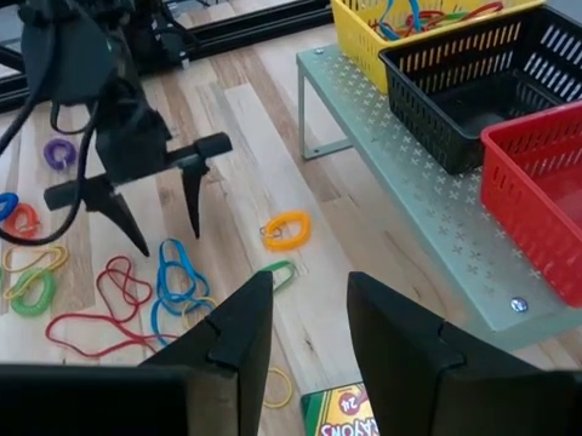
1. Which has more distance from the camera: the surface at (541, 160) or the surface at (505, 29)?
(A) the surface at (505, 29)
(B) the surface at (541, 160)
(A) the surface at (505, 29)
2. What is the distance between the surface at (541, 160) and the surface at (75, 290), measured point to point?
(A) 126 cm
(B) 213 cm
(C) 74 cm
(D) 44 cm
(D) 44 cm
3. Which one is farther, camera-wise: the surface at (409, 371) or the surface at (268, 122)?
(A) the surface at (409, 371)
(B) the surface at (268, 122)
(B) the surface at (268, 122)
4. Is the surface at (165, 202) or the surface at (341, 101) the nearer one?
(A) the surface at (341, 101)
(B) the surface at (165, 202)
(A) the surface at (341, 101)
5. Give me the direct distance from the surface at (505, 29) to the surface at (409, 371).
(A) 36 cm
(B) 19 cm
(A) 36 cm
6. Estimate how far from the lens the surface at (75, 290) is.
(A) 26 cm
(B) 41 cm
(B) 41 cm
